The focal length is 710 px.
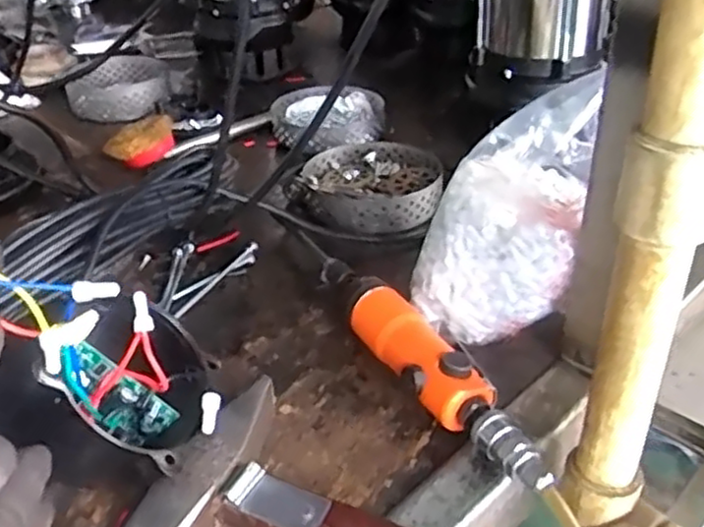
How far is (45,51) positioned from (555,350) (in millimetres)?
837

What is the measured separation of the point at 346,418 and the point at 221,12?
0.671m

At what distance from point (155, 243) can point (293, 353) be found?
15.9 cm

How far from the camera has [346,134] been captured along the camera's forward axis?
2.544 ft

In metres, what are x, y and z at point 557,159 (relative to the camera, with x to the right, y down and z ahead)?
(0.148, -0.075, 0.510)

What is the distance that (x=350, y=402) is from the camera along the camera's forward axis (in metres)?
0.461

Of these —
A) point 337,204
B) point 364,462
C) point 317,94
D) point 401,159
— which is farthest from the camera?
point 317,94

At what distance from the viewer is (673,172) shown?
0.956 ft

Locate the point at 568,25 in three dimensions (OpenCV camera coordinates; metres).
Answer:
(0.211, -0.232, 0.688)

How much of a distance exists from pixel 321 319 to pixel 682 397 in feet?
4.336

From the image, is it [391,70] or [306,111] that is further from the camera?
[391,70]

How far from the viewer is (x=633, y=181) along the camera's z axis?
0.306 metres

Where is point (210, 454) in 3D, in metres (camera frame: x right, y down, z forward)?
(-0.076, 0.103, 0.381)

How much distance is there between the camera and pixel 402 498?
0.390 metres

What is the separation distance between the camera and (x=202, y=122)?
0.849 m

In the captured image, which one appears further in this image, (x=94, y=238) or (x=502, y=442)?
(x=94, y=238)

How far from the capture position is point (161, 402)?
1.337ft

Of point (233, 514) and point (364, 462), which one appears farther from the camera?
point (364, 462)

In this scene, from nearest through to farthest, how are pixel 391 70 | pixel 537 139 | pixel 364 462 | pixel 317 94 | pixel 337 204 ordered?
pixel 364 462, pixel 537 139, pixel 337 204, pixel 317 94, pixel 391 70

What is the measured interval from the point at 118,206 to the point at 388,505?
311 millimetres

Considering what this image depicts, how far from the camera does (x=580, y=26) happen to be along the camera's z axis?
0.703 meters

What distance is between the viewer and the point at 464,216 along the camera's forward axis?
18.69 inches

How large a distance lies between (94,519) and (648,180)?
0.334m
